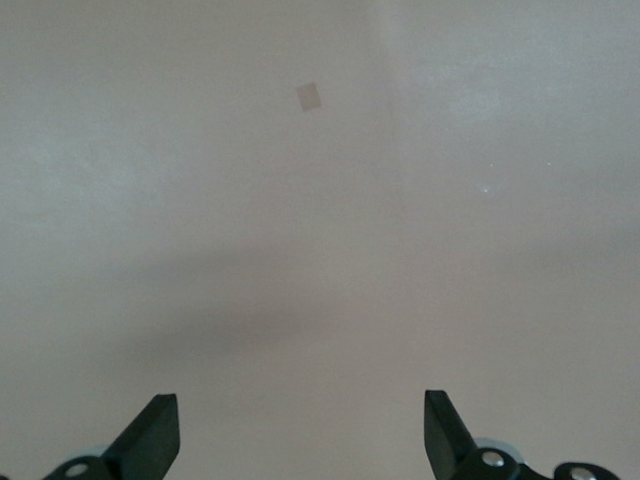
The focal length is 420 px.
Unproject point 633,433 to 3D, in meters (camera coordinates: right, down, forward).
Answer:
(0.438, 0.270, 0.566)

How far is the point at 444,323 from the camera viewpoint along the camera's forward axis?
0.546 meters

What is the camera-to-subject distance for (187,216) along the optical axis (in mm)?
533

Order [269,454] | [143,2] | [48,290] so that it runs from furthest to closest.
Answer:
[269,454]
[48,290]
[143,2]

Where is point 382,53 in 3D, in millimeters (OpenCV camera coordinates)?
(73, -218, 483)

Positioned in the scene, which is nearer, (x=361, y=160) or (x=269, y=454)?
(x=361, y=160)

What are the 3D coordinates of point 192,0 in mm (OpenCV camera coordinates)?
(-147, -276, 481)

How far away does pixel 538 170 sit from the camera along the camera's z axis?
1.645ft

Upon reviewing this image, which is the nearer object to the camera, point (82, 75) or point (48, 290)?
point (82, 75)

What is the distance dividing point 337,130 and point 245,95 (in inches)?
4.60

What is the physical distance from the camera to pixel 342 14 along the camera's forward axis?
477 millimetres

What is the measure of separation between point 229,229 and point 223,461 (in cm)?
34.3

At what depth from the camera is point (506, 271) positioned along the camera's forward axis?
0.528 m

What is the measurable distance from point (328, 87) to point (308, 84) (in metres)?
0.024

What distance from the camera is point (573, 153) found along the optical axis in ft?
1.625

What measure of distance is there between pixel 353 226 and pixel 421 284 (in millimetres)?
117

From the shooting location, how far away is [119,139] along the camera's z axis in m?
0.517

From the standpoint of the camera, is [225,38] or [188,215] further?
[188,215]

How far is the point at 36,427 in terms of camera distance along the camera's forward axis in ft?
1.986

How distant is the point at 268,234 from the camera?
0.533 meters

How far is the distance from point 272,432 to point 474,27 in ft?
1.919

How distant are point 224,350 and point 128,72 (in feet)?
1.212

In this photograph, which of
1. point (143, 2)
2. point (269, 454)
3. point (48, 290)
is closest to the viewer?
point (143, 2)
